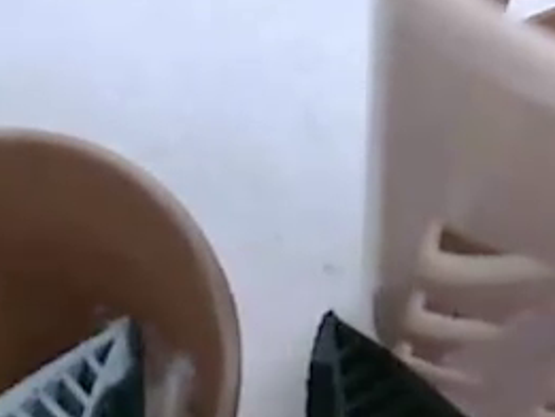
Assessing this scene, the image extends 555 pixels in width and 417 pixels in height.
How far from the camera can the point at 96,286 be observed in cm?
18.9

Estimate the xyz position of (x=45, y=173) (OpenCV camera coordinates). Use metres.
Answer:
(-0.040, -0.006, 0.163)

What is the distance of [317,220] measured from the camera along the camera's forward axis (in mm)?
223

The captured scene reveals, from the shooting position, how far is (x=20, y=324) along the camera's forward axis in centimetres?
19.8

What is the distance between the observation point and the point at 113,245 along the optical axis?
0.175 meters

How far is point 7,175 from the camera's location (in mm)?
163

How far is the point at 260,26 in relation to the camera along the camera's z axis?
0.816ft

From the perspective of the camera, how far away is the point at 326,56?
24.4 cm

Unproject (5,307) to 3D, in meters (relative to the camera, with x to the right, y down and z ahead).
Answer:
(-0.055, 0.020, 0.193)

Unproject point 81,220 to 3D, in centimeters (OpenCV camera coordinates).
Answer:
(-3.5, 0.2, 17.2)

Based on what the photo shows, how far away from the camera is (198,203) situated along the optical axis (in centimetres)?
22.7

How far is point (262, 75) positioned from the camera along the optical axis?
9.52 inches
